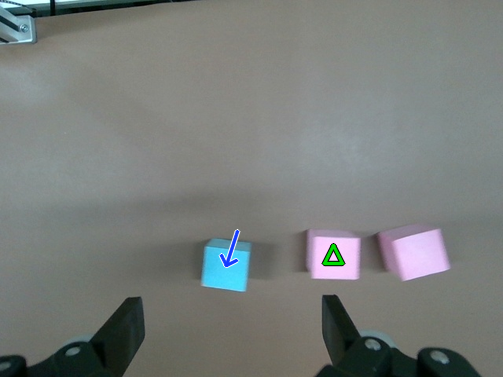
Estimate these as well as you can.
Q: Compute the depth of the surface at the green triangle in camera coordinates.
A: around 42.1 cm
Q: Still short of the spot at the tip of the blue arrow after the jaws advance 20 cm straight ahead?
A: yes
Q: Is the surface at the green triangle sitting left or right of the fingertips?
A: right
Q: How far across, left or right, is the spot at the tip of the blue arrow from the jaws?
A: 2.4 cm left
